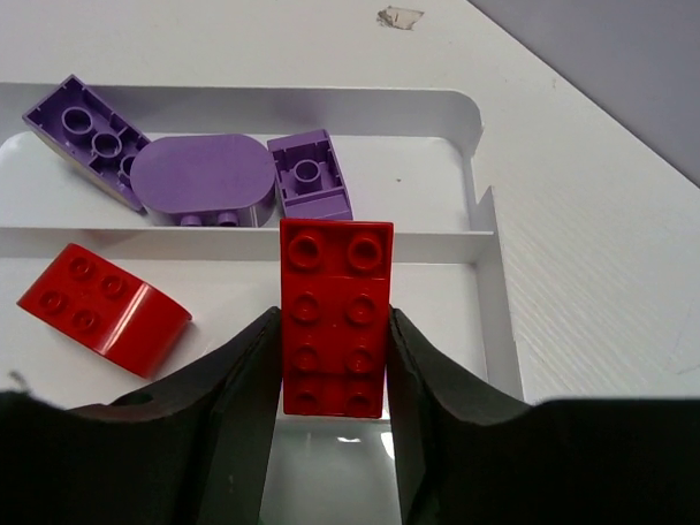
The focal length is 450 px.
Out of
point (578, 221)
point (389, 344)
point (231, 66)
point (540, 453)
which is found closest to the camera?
point (540, 453)

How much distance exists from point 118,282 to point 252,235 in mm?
58

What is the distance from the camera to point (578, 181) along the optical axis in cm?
25.3

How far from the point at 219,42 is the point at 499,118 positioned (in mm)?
184

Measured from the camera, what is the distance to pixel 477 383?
8.6cm

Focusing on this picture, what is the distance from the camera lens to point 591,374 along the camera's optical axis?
209mm

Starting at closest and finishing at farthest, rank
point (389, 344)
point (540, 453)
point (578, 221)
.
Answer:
point (540, 453), point (389, 344), point (578, 221)

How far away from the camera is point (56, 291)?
174 mm

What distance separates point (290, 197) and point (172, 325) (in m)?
0.077

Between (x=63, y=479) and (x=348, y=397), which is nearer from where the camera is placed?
(x=63, y=479)

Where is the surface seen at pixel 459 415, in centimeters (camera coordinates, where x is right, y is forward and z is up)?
(1.6, 6.5, -2.2)

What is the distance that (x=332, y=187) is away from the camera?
0.225m

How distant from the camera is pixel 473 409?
0.070m

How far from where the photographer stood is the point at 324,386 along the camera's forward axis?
14.4cm

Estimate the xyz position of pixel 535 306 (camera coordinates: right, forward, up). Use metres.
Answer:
(0.092, 0.222, -0.022)

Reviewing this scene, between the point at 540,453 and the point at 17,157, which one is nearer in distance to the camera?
the point at 540,453

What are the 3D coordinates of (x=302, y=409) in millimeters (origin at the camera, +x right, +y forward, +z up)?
(-16, 146, -48)

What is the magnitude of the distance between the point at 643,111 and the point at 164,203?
0.874 ft

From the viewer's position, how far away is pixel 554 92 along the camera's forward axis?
28.0 centimetres

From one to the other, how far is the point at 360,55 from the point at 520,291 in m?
0.179

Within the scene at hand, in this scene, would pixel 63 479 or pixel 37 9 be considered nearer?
pixel 63 479

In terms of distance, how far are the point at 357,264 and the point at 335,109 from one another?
140 millimetres

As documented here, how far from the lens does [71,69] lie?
27.9 centimetres
